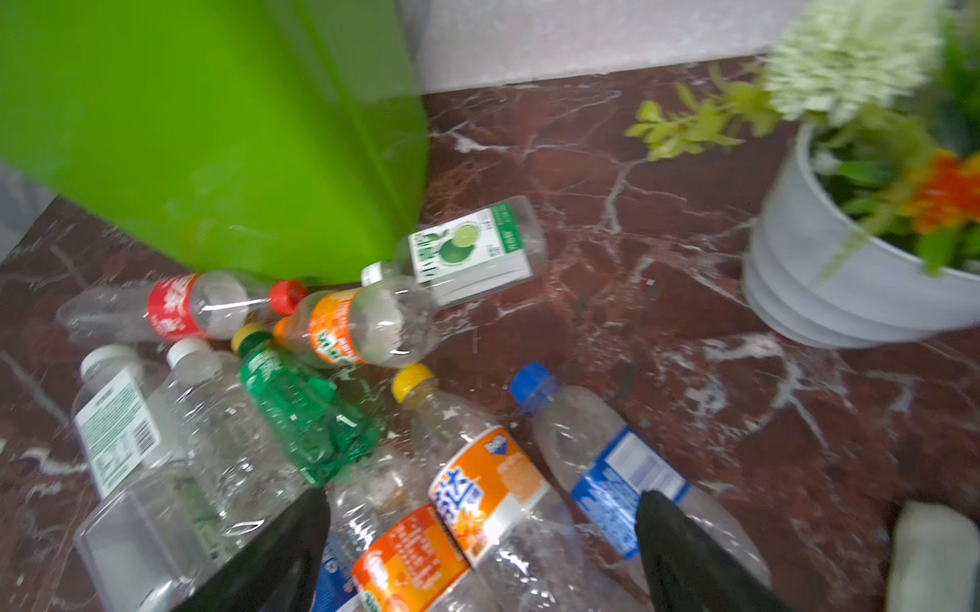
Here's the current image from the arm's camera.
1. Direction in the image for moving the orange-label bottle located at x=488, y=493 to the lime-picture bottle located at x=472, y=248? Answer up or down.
up
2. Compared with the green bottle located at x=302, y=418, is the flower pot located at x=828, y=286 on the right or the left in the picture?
right
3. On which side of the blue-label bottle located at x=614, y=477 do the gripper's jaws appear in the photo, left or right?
left
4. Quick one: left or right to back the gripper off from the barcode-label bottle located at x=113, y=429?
right
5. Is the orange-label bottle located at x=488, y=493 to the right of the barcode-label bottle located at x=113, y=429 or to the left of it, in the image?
right
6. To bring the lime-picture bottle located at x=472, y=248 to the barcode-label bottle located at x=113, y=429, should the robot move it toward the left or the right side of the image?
left
